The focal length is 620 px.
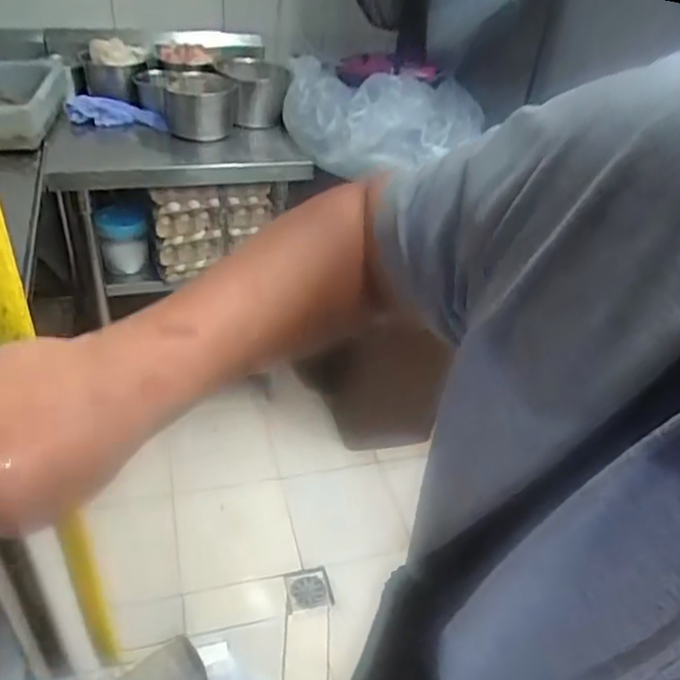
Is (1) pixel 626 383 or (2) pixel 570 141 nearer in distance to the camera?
(1) pixel 626 383

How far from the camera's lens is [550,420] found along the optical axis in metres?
0.233

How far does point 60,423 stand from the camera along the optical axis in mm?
263

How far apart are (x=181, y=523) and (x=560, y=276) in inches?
59.99

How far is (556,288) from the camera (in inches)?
9.30

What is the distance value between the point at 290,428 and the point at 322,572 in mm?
392

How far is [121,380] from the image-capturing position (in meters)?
0.278

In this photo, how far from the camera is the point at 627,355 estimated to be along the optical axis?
0.211 metres

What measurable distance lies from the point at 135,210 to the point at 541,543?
4.734 feet

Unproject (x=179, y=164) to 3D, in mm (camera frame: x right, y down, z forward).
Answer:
(-377, -414, 1459)

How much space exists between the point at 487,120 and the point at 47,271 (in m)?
1.195

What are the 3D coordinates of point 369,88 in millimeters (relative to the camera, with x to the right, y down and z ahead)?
(62, -539, 1330)

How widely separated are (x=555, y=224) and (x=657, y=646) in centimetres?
14.8

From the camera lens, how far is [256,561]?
5.492 ft

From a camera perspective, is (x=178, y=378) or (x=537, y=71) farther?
(x=537, y=71)

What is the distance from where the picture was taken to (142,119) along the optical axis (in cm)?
150.6

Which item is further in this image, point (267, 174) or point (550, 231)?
point (267, 174)

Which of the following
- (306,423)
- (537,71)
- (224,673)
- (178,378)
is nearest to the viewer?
(178,378)

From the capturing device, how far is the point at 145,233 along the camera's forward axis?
159.1 cm

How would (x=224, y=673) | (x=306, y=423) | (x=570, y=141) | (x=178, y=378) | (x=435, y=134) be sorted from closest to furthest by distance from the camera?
(x=570, y=141), (x=178, y=378), (x=224, y=673), (x=435, y=134), (x=306, y=423)

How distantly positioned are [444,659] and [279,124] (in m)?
1.485

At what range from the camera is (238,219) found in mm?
1586

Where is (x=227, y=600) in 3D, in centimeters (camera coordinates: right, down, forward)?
(-28.6, 66.0, 157.3)
